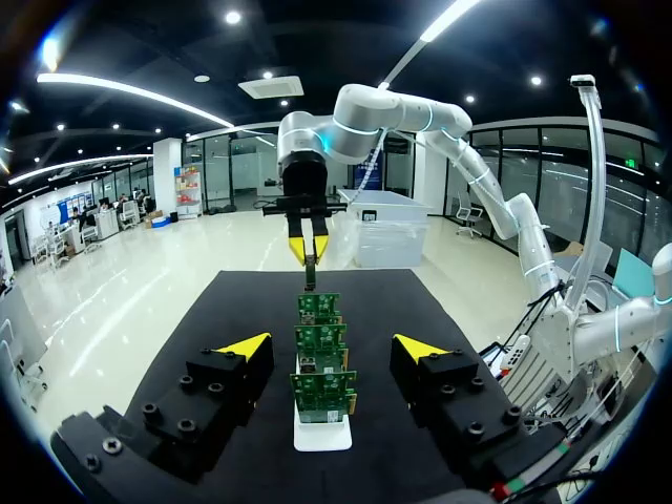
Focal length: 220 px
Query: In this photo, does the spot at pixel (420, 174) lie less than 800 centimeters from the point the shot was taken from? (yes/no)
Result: yes
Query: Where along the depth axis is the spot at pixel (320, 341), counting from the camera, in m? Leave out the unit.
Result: 0.273
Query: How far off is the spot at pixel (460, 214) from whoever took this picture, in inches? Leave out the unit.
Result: 175.3
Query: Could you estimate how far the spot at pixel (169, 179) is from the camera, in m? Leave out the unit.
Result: 4.358
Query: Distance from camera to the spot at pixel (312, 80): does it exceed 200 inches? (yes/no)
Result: no
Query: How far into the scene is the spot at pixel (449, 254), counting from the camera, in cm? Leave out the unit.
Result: 330.0
